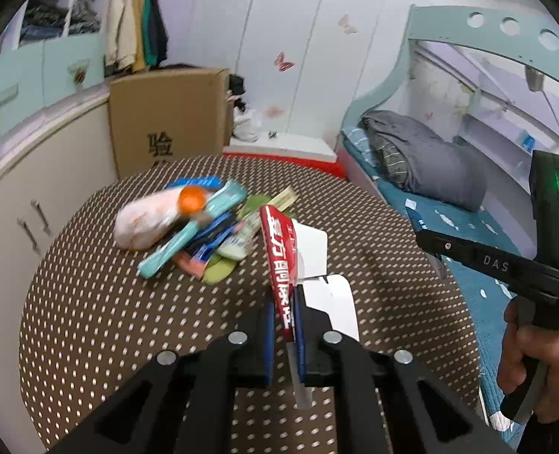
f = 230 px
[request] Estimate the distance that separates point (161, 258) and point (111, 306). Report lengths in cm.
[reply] Best guess: 7.4 centimetres.
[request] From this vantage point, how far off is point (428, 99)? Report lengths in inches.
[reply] Around 52.9 inches.
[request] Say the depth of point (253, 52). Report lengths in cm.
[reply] 111.8 centimetres from the camera.
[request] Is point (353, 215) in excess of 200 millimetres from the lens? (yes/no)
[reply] yes
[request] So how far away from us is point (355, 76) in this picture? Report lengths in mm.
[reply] 1259 millimetres.
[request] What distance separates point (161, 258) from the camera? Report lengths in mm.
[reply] Maybe 186 millimetres.
